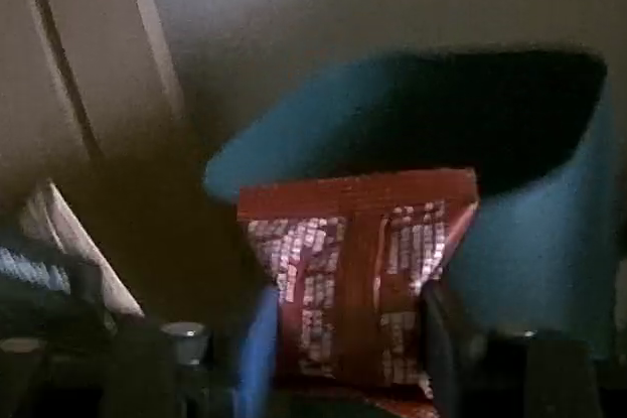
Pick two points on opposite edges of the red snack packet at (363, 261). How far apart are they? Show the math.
True size ~ 3.9 cm
Edge pixels: (355, 175), (376, 390)
Apparent size = sqrt((376 - 355)**2 + (390 - 175)**2) = 216 px
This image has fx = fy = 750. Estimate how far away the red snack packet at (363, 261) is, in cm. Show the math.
Distance = focal length * true size / apparent size = 750 * 3.9 / 216 = 13.5 cm
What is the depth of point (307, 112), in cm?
53.3
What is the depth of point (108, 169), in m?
0.899
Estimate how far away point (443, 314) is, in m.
0.112
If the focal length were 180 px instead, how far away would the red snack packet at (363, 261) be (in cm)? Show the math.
Distance = focal length * true size / apparent size = 180 * 3.9 / 216 = 3.2 cm
